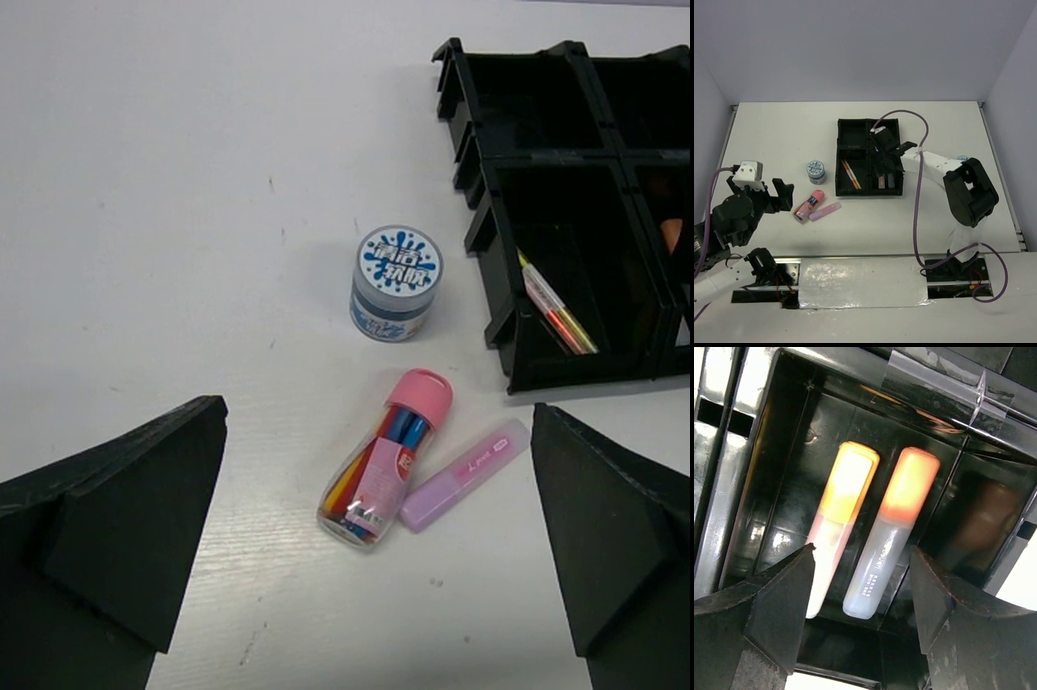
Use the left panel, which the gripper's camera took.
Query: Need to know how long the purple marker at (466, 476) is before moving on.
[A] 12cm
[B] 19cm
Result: A
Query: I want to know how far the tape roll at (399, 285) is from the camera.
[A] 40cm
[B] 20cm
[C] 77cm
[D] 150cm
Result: A
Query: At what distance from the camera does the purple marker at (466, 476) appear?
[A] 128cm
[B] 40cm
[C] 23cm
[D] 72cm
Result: B
